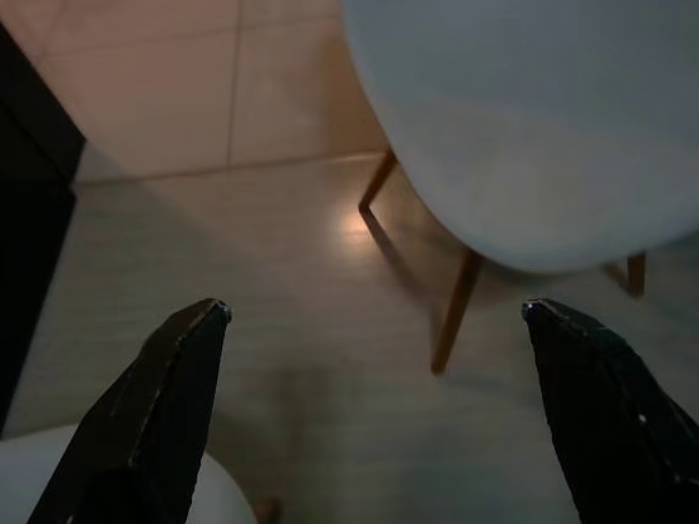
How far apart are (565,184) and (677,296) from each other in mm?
523

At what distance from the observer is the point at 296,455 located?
816mm

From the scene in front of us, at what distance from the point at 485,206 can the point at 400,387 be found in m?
0.45

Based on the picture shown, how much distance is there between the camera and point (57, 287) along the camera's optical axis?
0.92 meters

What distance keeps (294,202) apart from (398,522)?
1.933ft

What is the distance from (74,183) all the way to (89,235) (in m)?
0.13

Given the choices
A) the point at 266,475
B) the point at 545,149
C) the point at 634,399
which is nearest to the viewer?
the point at 634,399

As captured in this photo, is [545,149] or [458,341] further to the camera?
[458,341]

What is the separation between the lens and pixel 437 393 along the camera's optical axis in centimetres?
82.9

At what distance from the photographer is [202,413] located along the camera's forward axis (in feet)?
0.30

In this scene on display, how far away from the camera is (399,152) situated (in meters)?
0.49

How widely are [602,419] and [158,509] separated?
6.8 centimetres

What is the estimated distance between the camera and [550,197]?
47.2 cm

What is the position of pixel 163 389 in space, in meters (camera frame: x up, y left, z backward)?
(-0.019, 0.028, -0.076)

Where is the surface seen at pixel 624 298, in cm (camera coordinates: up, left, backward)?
(-6.2, -45.9, -85.7)

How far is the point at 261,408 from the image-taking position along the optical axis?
0.83 m

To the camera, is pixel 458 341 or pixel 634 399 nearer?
pixel 634 399

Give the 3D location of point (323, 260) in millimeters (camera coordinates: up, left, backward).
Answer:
(3, 47, -923)

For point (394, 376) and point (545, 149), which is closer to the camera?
point (545, 149)

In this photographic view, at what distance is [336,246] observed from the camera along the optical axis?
3.090 ft

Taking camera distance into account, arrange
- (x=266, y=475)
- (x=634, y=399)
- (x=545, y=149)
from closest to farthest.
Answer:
1. (x=634, y=399)
2. (x=545, y=149)
3. (x=266, y=475)

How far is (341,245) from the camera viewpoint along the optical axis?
945 millimetres
